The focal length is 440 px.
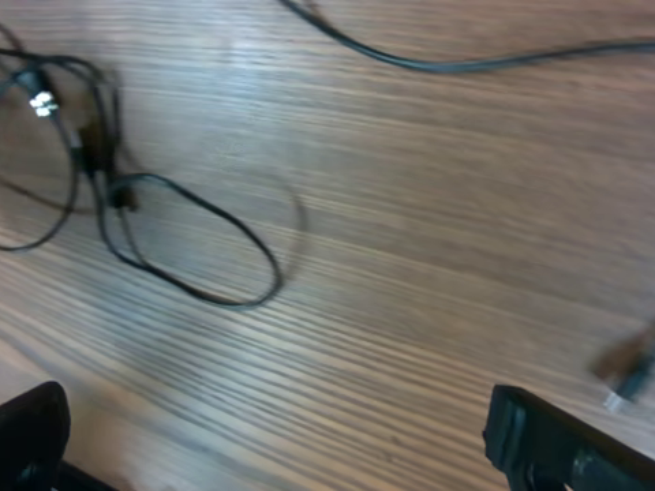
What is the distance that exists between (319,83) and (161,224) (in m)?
0.132

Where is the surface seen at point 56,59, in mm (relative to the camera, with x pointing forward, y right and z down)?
(264, -172, -119)

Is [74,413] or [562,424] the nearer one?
[562,424]

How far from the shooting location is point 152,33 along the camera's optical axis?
0.238 m

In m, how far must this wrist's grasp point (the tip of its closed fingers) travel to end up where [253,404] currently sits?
0.209

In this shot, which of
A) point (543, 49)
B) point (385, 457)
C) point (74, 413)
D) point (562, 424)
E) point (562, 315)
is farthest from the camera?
point (74, 413)

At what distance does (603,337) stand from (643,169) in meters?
0.074

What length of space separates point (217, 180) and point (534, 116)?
0.161 metres

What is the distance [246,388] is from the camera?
285 millimetres

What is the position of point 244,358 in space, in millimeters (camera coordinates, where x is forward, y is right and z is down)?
(279, -53, 72)

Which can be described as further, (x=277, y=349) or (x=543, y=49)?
(x=277, y=349)

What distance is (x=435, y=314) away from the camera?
0.230 meters

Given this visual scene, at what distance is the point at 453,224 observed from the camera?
0.707ft

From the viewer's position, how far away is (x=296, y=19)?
0.212m

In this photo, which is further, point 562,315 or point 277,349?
point 277,349

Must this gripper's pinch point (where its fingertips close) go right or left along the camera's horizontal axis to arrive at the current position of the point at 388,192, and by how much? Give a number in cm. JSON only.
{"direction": "right", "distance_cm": 3.9}

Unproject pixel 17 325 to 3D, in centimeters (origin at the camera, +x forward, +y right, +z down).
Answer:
(35.2, -26.5, 6.8)

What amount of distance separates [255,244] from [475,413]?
0.148 m

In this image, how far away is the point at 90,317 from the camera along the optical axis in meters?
0.318

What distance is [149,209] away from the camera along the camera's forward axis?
0.891 feet

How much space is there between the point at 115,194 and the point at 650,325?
294 millimetres

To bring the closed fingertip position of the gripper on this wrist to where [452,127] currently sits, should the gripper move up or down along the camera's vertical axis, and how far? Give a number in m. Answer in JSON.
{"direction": "up", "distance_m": 0.088}

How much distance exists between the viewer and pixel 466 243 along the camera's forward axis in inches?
8.50

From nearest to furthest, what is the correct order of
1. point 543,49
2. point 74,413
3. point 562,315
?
point 543,49
point 562,315
point 74,413

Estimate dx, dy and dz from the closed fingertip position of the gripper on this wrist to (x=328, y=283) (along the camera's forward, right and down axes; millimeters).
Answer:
(150, 9, -14)

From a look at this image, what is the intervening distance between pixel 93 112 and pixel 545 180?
10.08 inches

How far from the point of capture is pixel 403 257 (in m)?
0.228
